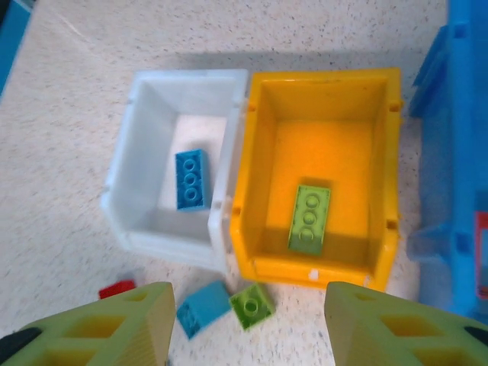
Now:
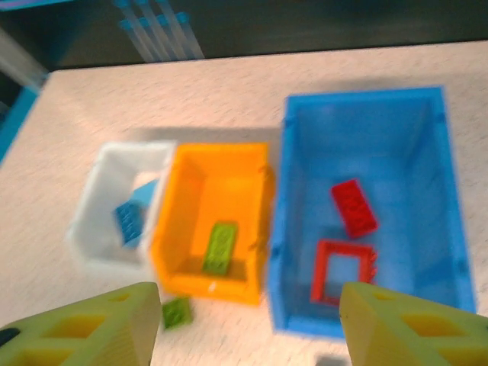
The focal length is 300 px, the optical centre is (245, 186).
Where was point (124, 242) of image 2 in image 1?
[177, 209]
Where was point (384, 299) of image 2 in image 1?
on the gripper
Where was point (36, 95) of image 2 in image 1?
[29, 13]
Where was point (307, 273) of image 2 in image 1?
hidden
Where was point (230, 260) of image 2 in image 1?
[325, 235]
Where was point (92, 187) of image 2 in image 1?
[129, 135]
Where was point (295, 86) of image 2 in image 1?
out of view
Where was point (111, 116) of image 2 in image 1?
[135, 38]
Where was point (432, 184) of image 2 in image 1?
out of view
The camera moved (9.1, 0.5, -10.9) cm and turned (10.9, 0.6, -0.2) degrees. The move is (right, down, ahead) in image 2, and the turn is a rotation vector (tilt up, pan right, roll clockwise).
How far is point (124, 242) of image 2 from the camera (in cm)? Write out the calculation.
In image 1: (177, 209)
Lens distortion: small
Without the rotation = (177, 209) rotated by (-10.9, -0.6, 0.2) degrees = (171, 268)
Parallax in x = 171 - 124 = 47 px
Pixels from centre = 171 - 245 = -74 px
Depth = (focal length * move right - pixels from centre * move ahead) / parallax = (300 * 9.1 - (-74) * (-10.9)) / 47 = (2730 - 806.6) / 47 = 1923.4 / 47 = 40.9 cm
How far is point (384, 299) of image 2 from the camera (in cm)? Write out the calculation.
In image 1: it moves with the camera, so can't triangulate
Estimated depth ≈ 7.6 cm
